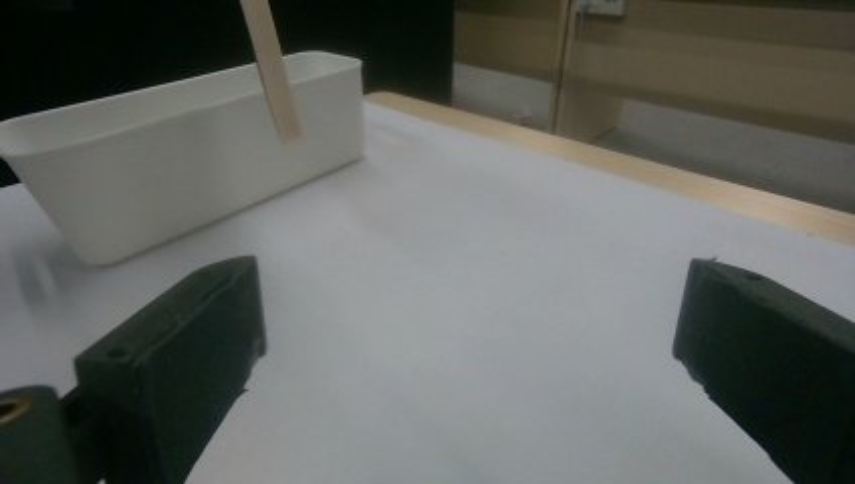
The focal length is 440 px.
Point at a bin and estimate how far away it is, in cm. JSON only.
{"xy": [182, 152], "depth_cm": 32.3}
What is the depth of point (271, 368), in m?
0.242
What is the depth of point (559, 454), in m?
0.195
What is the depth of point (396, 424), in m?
0.211
